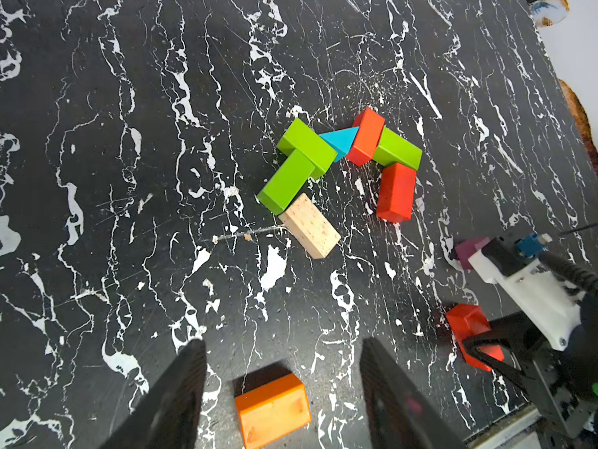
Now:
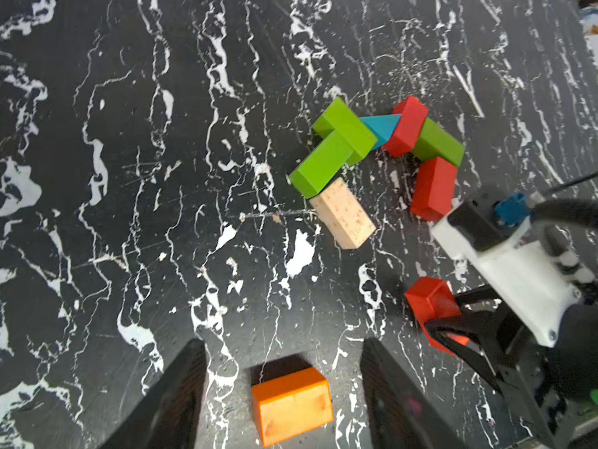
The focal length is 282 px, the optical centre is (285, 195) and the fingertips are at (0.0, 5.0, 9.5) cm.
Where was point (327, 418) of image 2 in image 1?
[306, 419]
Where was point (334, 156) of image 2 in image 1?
[296, 174]
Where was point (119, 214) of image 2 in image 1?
[96, 250]
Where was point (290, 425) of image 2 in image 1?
[271, 430]
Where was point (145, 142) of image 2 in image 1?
[117, 180]
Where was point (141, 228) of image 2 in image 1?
[119, 261]
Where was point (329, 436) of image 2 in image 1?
[312, 436]
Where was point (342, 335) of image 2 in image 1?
[318, 340]
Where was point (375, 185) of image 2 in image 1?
[341, 195]
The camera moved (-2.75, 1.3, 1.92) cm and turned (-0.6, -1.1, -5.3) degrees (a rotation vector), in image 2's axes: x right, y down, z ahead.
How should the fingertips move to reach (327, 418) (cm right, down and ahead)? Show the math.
Same point in image 1: (306, 419)
Lens distortion: small
With the camera's turn undone = (306, 419) rotated by (0.6, 1.1, 5.3) degrees = (291, 416)
Parallax in x = 291 - 327 = -36 px
Pixels from centre = 291 - 285 = 6 px
Depth = (focal length * move right - pixels from centre * move ahead) / parallax = (282 * (-2.75) - 6 * 1.92) / (-36) = (-775.5 - 11.52) / (-36) = -787.02 / (-36) = 21.9 cm
Right of the camera ~ 3.3 cm
Down from the camera ~ 16.2 cm
From the fingertips = (right, down, depth) - fingertips = (3.3, 16.2, 21.9) - (0.0, 5.0, 9.5) = (3.3, 11.2, 12.4) cm
Between the fingers? no
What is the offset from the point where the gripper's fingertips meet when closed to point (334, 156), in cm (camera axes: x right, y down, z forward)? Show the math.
Same point in image 1: (296, 174)
Lens distortion: small
With the camera's turn undone = (296, 174) rotated by (0.6, 1.1, 5.3) degrees = (303, 172)
Parallax in x = 303 - 334 = -31 px
Pixels from centre = 303 - 285 = 18 px
Depth = (focal length * move right - pixels from centre * move ahead) / parallax = (282 * (-2.75) - 18 * 1.92) / (-31) = (-775.5 - 34.56) / (-31) = -810.06 / (-31) = 26.1 cm
Right of the camera ~ 4.5 cm
Down from the camera ~ -3.4 cm
From the fingertips = (right, down, depth) - fingertips = (4.5, -3.4, 26.1) - (0.0, 5.0, 9.5) = (4.5, -8.4, 16.6) cm
Between the fingers? no
